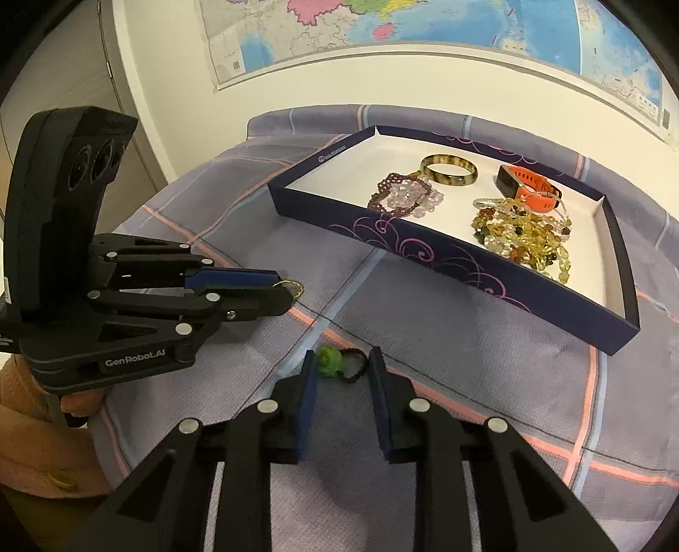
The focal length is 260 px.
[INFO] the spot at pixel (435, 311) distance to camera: 0.141 metres.
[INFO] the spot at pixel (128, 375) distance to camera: 0.070 metres.
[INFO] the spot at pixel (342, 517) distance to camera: 0.080 metres.
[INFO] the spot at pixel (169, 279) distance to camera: 0.134 metres.
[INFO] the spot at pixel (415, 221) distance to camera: 0.191 metres.
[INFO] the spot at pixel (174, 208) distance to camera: 0.290 metres.
